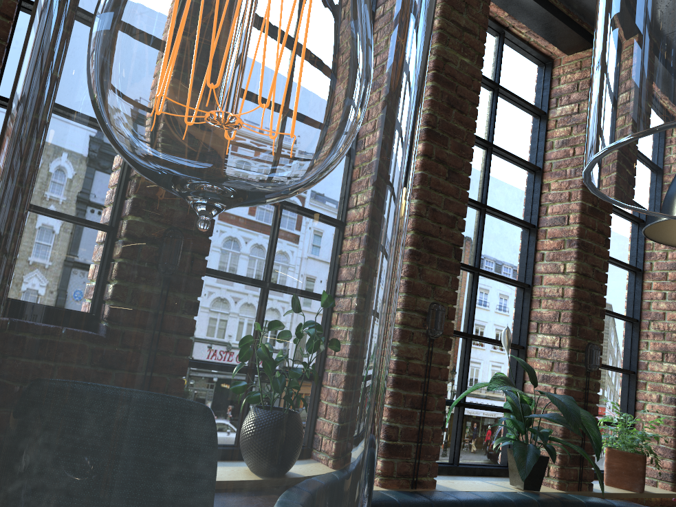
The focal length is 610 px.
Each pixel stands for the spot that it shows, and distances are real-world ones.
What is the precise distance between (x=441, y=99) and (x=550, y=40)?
1223mm

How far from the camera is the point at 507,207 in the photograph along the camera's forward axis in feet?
11.3

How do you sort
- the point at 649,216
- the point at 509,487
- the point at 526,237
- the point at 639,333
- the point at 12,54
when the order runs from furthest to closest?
the point at 639,333, the point at 526,237, the point at 509,487, the point at 649,216, the point at 12,54

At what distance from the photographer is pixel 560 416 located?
287cm

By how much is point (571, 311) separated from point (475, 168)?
0.90 m

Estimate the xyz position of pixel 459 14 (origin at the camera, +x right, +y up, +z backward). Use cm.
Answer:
(55, 108, -279)

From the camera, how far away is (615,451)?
363 cm

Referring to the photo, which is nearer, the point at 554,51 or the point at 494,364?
the point at 494,364

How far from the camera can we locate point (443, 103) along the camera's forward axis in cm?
271

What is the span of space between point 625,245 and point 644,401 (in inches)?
40.0

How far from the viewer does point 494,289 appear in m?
3.33

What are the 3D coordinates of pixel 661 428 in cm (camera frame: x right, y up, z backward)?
(201, -109, -399)

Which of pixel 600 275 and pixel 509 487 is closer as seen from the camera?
pixel 509 487

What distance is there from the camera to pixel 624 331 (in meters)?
4.18

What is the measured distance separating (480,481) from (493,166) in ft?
5.30

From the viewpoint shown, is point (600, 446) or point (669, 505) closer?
point (600, 446)

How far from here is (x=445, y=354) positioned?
2.64m

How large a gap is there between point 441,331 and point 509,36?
1.88 m

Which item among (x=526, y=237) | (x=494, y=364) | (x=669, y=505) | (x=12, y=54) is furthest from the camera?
(x=669, y=505)

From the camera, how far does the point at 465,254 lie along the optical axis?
320 cm

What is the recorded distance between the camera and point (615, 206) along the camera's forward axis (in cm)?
411

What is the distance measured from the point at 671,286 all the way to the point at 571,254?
1.22 meters

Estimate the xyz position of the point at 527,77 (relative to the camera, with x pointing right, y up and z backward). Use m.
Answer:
(1.10, 1.02, -3.62)
